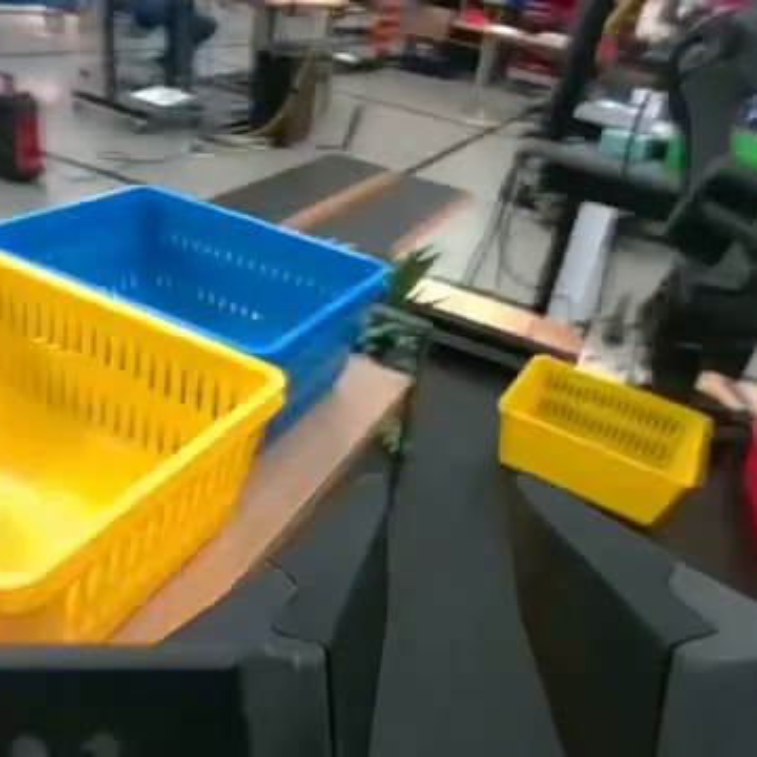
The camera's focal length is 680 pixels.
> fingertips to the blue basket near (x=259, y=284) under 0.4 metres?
Yes
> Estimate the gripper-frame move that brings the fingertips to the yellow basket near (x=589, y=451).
Right: 0.141 metres; down: 0.168 metres; forward: 0.373 metres
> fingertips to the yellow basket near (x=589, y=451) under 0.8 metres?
Yes
